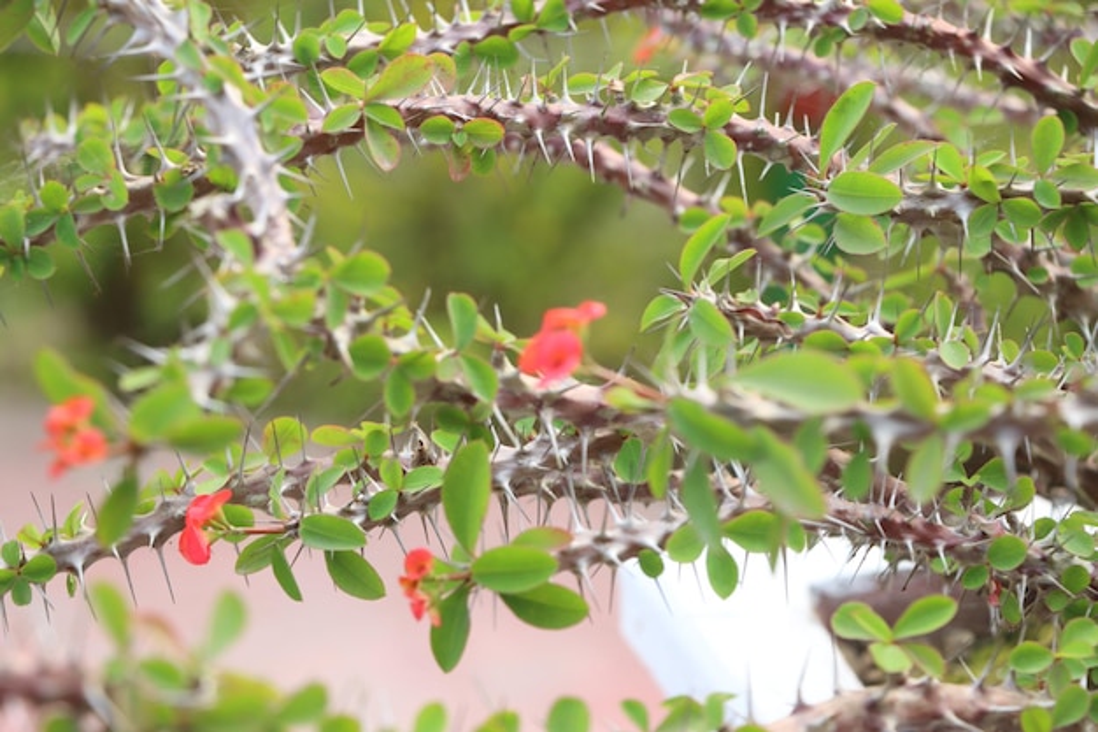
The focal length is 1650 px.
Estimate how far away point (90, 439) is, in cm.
43.7
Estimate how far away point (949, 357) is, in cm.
70.1
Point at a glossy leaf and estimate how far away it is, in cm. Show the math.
Position in the image: (786, 478)
Edge pixels: (755, 430), (814, 516)
Size in the image = sqrt((814 - 755)**2 + (516 - 430)**2) = 104 px
Physical size ~ 2.8 cm
Depth = focal length * physical size / size in the image = 1650 * 2.8 / 104 = 44.4 cm
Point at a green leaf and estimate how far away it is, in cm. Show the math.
Position in the image: (804, 381)
Edge pixels: (739, 373), (862, 392)
Size in the image = sqrt((862 - 739)**2 + (392 - 373)**2) = 124 px
Physical size ~ 3.4 cm
Depth = focal length * physical size / size in the image = 1650 * 3.4 / 124 = 45.2 cm
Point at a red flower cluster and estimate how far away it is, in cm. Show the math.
Position in the image: (558, 343)
Edge pixels: (534, 374), (591, 301)
Size in the image = sqrt((591 - 534)**2 + (374 - 301)**2) = 93 px
Physical size ~ 3.1 cm
Depth = focal length * physical size / size in the image = 1650 * 3.1 / 93 = 55.0 cm
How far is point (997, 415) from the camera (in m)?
0.466
